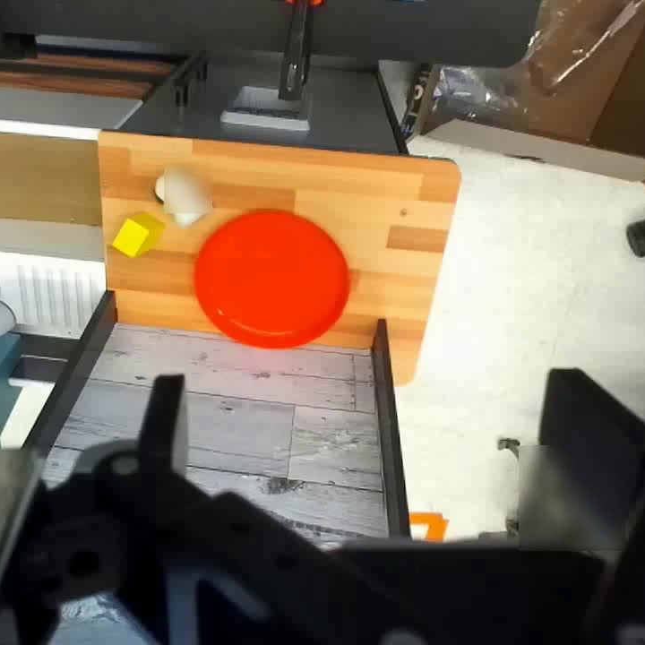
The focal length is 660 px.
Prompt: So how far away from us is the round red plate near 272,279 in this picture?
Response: 0.774 m or so.

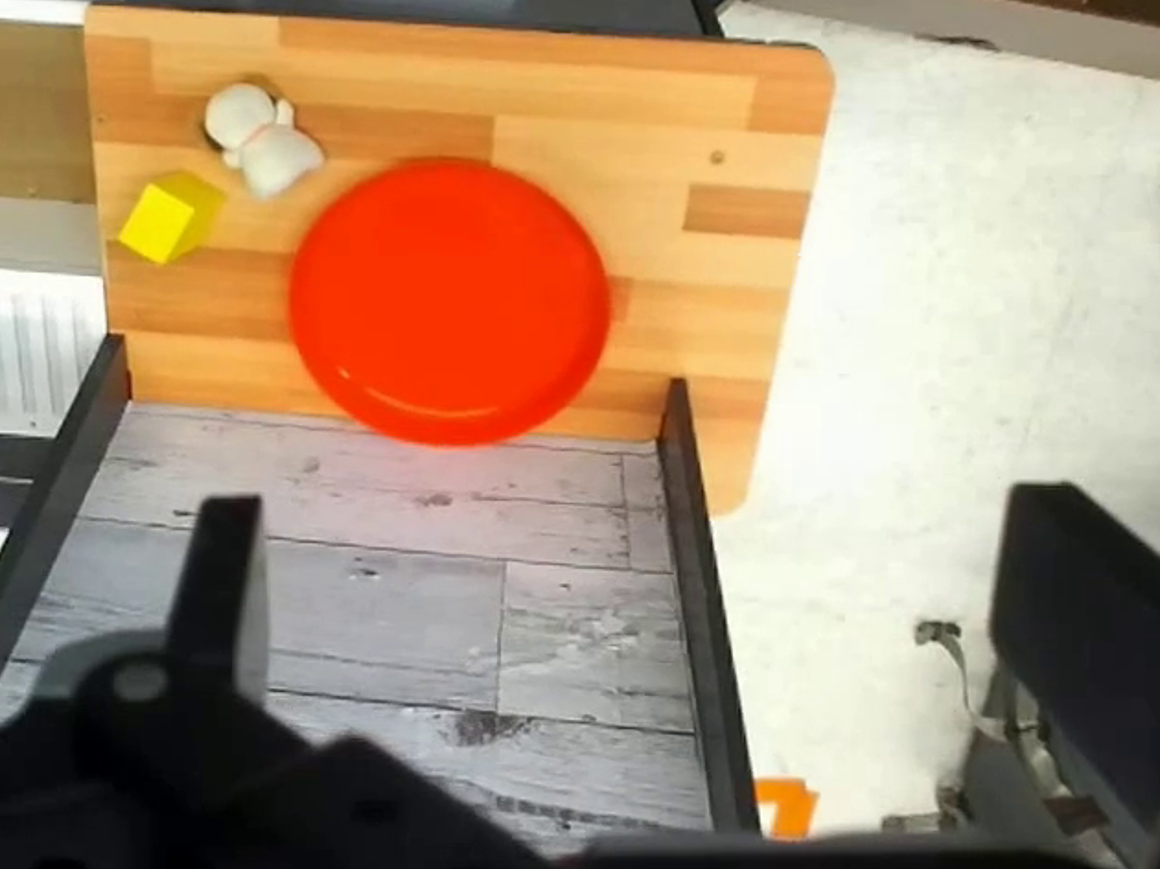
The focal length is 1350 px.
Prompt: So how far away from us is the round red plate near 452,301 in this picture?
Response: 0.772 m or so.

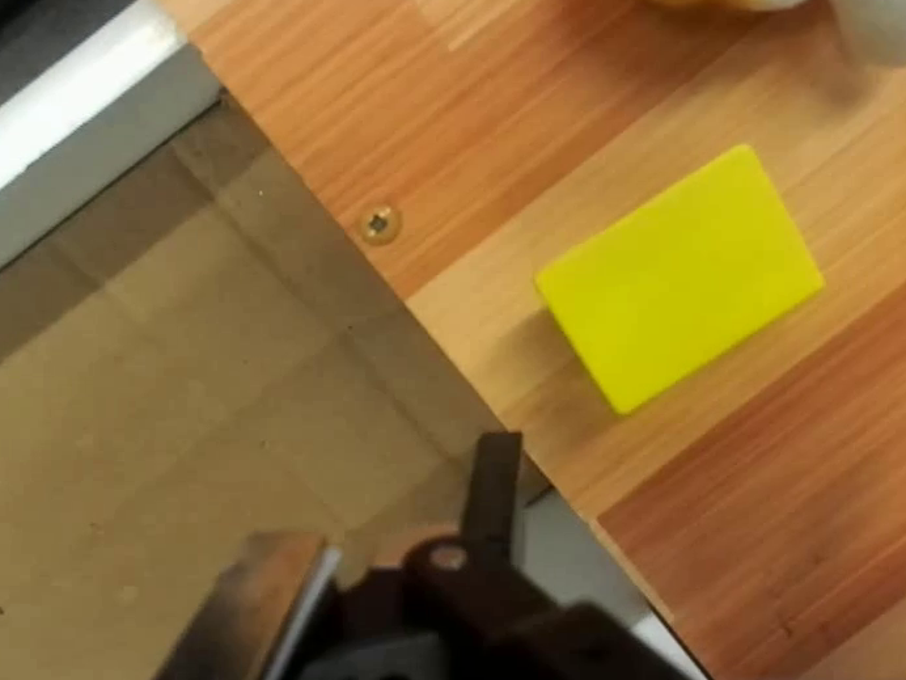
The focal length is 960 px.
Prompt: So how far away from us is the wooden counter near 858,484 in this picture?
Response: 0.196 m or so.

